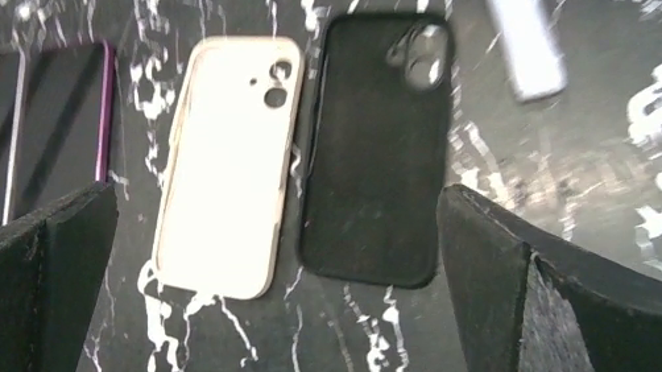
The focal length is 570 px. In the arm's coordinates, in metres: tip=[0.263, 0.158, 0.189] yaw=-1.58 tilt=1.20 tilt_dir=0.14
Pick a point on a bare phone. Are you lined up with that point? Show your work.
Bare phone: at (29, 129)
Going straight down, the gripper lands at: (402, 250)
Offset right in the image ~ -0.260 m
Offset up in the image ~ 0.094 m
Image right, in the arm's axes = (cos(yaw), sin(yaw)) = (cos(-1.58), sin(-1.58)) = (-0.009, -1.000)
Image up, in the arm's axes = (-sin(yaw), cos(yaw)) = (1.000, -0.009)
Move = offset right * image right + offset up * image up = -0.260 * (-0.009, -1.000) + 0.094 * (1.000, -0.009) = (0.096, 0.259) m
Goal = tip + move = (0.263, 0.158) + (0.096, 0.259) = (0.359, 0.417) m
Length of the move = sqrt(0.096**2 + 0.259**2) = 0.276 m
Lined up (within 0.02 m)? 0.276 >= 0.02, so no
